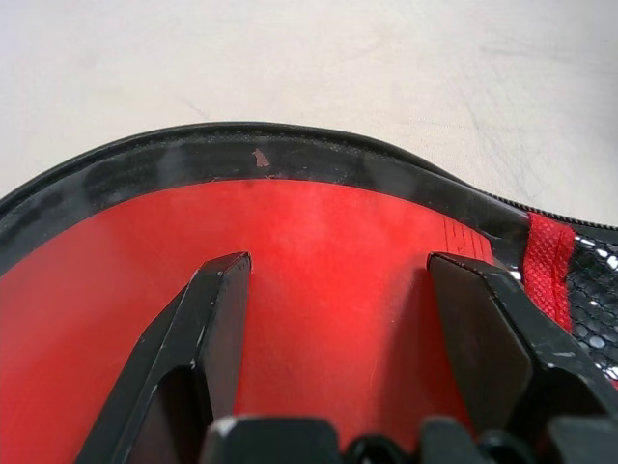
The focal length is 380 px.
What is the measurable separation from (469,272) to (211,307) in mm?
52

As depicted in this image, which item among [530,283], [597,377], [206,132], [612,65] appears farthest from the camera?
[612,65]

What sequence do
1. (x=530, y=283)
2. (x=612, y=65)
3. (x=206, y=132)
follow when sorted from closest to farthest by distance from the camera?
(x=530, y=283)
(x=206, y=132)
(x=612, y=65)

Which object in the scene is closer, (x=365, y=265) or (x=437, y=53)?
(x=365, y=265)

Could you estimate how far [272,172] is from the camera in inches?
4.99

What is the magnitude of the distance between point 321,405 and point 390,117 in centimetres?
11.5

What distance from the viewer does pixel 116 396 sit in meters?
0.06

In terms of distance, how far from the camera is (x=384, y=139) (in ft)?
0.48

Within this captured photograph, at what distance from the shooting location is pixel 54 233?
0.11 m

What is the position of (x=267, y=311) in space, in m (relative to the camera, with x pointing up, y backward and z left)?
(-0.021, -0.100, 0.011)

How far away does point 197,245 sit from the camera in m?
0.11

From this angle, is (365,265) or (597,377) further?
(365,265)

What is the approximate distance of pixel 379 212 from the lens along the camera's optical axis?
0.12 meters

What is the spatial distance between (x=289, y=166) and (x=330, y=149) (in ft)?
0.05

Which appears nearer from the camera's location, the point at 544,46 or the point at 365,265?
the point at 365,265

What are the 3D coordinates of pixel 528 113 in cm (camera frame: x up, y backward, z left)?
(5.0, -15.8, -9.2)

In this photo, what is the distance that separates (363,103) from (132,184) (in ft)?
0.32

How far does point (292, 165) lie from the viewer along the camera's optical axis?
0.419 ft

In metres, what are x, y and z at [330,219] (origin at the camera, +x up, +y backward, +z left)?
(0.004, -0.117, -0.007)

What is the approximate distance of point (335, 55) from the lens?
17.9cm

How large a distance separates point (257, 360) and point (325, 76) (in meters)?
0.13

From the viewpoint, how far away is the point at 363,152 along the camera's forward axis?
0.424ft

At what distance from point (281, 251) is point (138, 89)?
10.9cm
